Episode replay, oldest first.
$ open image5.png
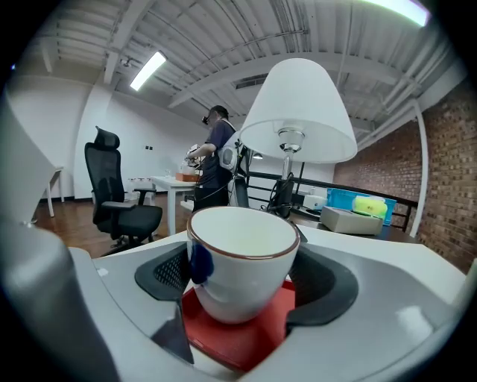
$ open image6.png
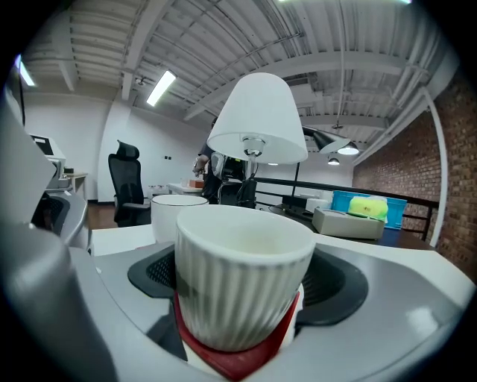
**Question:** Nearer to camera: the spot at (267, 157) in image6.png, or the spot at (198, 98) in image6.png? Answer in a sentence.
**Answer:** Looking at the spot at (267, 157) in image6.png and the spot at (198, 98) in image6.png, the camera sits closer to the spot at (267, 157) in image6.png.

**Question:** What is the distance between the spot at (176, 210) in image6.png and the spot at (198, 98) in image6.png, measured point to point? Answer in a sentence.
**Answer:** The actual distance between the spot at (176, 210) in image6.png and the spot at (198, 98) in image6.png is close to 361.5 centimetres.

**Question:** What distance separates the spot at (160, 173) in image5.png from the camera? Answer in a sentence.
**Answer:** The distance between the camera and the spot at (160, 173) in image5.png comes out to 319.2 centimetres.

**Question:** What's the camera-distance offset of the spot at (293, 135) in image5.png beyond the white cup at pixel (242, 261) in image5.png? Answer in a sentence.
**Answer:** The distance from the camera to the spot at (293, 135) in image5.png minus the distance to the white cup at pixel (242, 261) in image5.png comes out to 14.2 centimetres.

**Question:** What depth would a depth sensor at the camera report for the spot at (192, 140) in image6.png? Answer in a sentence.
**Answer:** The spot at (192, 140) in image6.png sits 372.8 centimetres from the camera.

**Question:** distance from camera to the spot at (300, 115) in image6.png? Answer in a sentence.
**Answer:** The distance between the camera and the spot at (300, 115) in image6.png comes out to 265.2 centimetres.

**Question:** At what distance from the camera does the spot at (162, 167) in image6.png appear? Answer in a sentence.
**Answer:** The spot at (162, 167) in image6.png lies at roughly 318.1 centimetres from the camera.

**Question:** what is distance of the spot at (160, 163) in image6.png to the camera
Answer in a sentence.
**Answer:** From the look of it, the spot at (160, 163) in image6.png is 312.4 centimetres from the camera.

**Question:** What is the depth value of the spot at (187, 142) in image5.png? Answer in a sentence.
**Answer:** The spot at (187, 142) in image5.png lies at roughly 372.7 centimetres from the camera.

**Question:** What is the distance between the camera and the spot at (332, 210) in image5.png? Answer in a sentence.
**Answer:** From the look of it, the spot at (332, 210) in image5.png is 31.7 centimetres from the camera.

